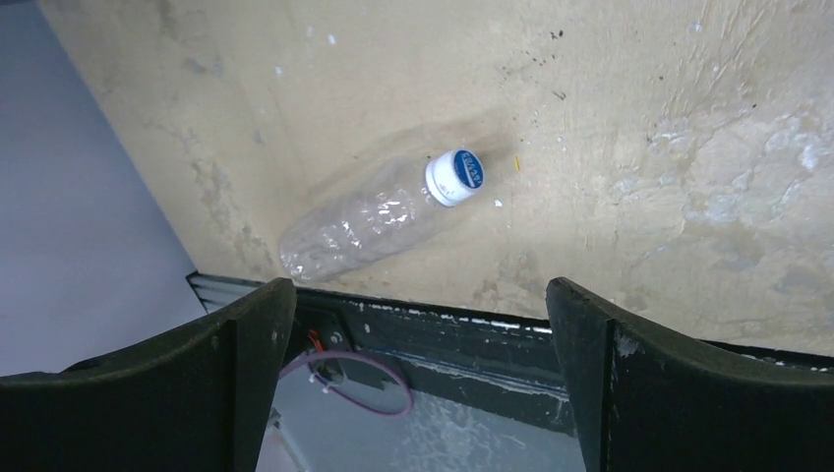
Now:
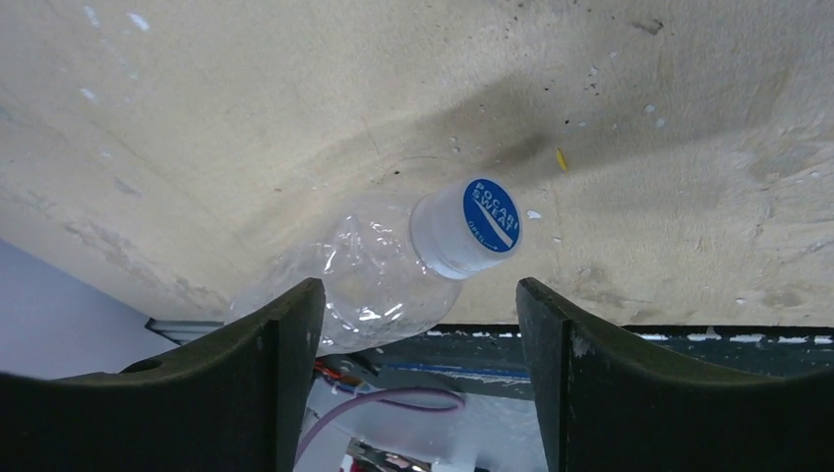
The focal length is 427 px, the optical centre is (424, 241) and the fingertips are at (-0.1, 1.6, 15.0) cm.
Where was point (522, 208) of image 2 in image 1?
[492, 198]
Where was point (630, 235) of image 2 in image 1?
[550, 229]
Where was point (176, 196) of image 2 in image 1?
[287, 150]
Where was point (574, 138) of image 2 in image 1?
[524, 151]
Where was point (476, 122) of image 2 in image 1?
[478, 131]
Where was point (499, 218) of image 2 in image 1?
[472, 174]
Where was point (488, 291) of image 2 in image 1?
[460, 270]
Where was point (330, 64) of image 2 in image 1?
[416, 82]
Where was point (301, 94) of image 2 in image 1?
[395, 96]
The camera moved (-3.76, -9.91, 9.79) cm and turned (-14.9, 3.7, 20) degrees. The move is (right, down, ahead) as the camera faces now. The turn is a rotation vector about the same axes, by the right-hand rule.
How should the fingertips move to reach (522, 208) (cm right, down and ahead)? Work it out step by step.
Same point in image 1: (492, 198)
Lens distortion: small
With the camera's turn undone = (492, 198) rotated by (14.9, -3.7, -20) degrees = (428, 65)
Disparity in y = 65 - 208 = -143 px
Pixels from centre = 65 - 241 = -176 px
Depth = (focal length * move down - pixels from centre * move ahead) / disparity = (427 * (-9.91) - (-176) * 9.79) / (-143) = (-4231.57 - (-1723.04)) / (-143) = -2508.53 / (-143) = 17.5 cm
Right of the camera = (x - centre x) * depth / focal length = (522 - 424) * 17.5 / 427 = 4.0 cm
Down from the camera = (y - centre y) * depth / focal length = (208 - 241) * 17.5 / 427 = -1.4 cm
From the fingertips = (right, down, depth) - fingertips = (4.0, -1.4, 17.5) - (-0.1, 1.6, 15.0) = (4.1, -3.0, 2.5) cm
Would the fingertips close on that exact spot? no
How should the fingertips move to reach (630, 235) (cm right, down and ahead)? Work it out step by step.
Same point in image 1: (550, 229)
Lens distortion: small
With the camera's turn undone = (550, 229) rotated by (14.9, -3.7, -20) degrees = (495, 78)
Disparity in y = 78 - 235 = -157 px
Pixels from centre = 78 - 241 = -163 px
Depth = (focal length * move down - pixels from centre * move ahead) / disparity = (427 * (-9.91) - (-163) * 9.79) / (-157) = (-4231.57 - (-1595.77)) / (-157) = -2635.8 / (-157) = 16.8 cm
Right of the camera = (x - centre x) * depth / focal length = (630 - 424) * 16.8 / 427 = 8.1 cm
Down from the camera = (y - centre y) * depth / focal length = (235 - 241) * 16.8 / 427 = -0.2 cm
From the fingertips = (right, down, depth) - fingertips = (8.1, -0.2, 16.8) - (-0.1, 1.6, 15.0) = (8.2, -1.8, 1.8) cm
Would the fingertips close on that exact spot? no
